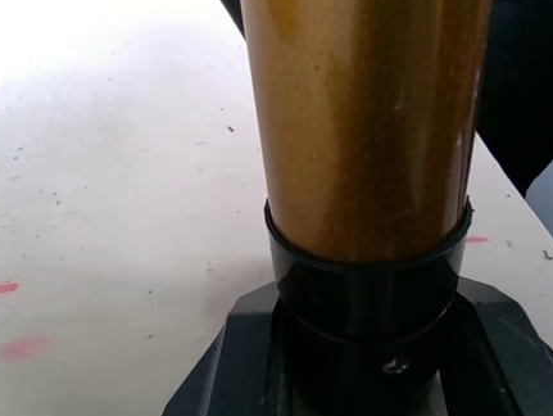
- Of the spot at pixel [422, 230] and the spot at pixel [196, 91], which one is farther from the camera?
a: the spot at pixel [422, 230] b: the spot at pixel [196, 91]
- b
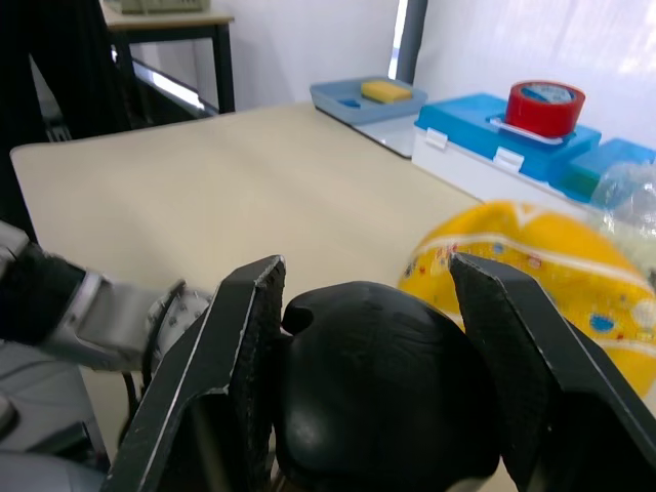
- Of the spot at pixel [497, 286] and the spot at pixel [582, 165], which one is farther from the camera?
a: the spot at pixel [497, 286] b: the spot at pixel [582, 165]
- b
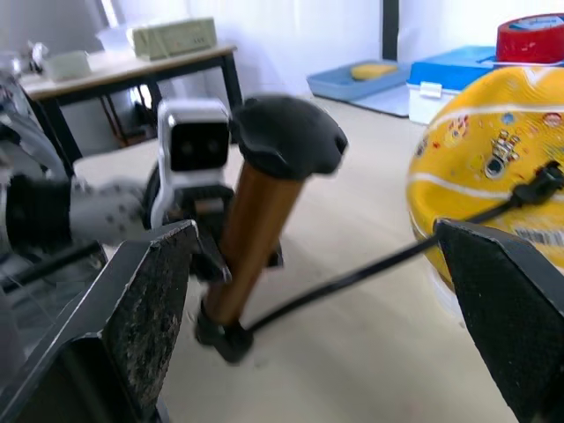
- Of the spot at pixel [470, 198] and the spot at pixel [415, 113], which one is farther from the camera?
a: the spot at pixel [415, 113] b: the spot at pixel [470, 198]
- a
